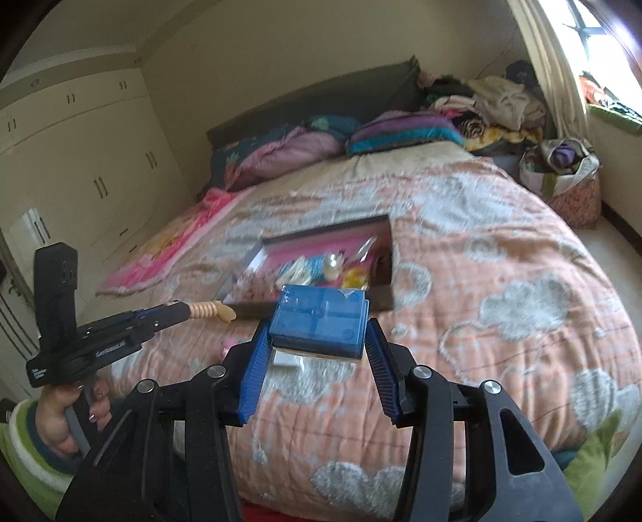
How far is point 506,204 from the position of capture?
0.407 meters

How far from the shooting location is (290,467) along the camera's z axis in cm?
19.2

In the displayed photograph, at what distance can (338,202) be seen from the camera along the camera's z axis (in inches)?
27.73

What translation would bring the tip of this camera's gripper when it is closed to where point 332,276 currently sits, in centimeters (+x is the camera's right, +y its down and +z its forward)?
(2.0, -1.6, 26.3)

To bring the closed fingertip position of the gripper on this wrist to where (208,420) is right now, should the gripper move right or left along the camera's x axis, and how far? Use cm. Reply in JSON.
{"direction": "left", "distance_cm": 3.1}

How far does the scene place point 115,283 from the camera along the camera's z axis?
88.4 centimetres

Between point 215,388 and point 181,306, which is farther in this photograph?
point 181,306

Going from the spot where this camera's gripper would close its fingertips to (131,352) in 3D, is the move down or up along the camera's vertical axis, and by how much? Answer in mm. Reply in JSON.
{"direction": "down", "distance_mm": 30}

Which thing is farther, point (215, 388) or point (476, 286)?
point (476, 286)

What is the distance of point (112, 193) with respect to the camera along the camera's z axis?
5.748 ft

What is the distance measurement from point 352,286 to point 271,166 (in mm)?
1263

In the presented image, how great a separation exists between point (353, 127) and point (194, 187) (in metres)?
2.299

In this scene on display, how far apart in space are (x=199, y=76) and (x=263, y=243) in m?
2.720

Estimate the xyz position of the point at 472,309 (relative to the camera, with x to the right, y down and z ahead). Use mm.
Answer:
(191, 57, 259)

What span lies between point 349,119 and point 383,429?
5.208ft

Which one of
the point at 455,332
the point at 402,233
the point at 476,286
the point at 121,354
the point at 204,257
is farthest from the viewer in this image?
the point at 204,257

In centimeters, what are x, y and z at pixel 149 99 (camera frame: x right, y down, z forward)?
(-216.0, -208.3, 203.2)

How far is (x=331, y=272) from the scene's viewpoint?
15.35 inches

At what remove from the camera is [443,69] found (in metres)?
1.412

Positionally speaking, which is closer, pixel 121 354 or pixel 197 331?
pixel 121 354

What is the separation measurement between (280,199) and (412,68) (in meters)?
1.773

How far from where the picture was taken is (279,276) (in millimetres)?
425

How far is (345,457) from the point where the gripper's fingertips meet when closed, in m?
0.163

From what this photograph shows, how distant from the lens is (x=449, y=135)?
1015 millimetres

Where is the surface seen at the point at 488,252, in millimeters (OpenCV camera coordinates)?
(267, -17, 322)

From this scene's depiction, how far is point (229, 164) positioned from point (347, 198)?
3.377 feet

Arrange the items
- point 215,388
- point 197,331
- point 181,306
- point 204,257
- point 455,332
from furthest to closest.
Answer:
1. point 204,257
2. point 197,331
3. point 455,332
4. point 181,306
5. point 215,388
